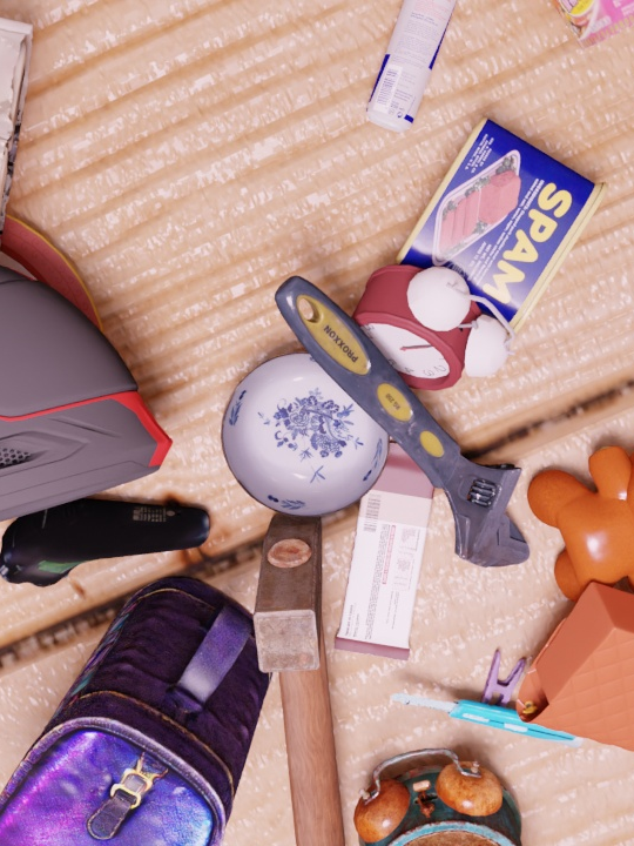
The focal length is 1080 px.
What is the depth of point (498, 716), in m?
0.770
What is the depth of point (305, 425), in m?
0.724
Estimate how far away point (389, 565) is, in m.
0.768
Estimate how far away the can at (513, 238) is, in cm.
71.2
